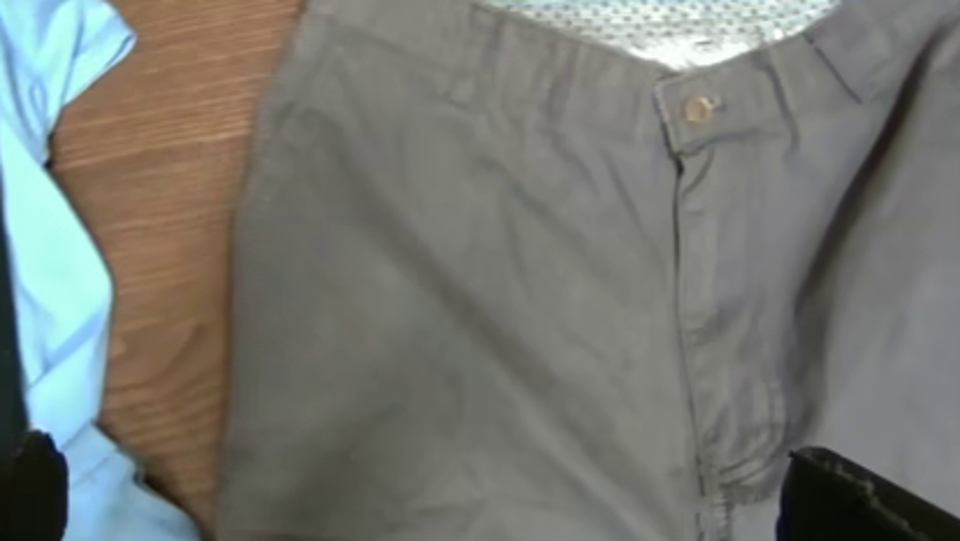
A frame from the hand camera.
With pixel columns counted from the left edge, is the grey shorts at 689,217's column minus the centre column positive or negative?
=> positive
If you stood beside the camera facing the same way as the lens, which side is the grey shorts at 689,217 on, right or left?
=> right
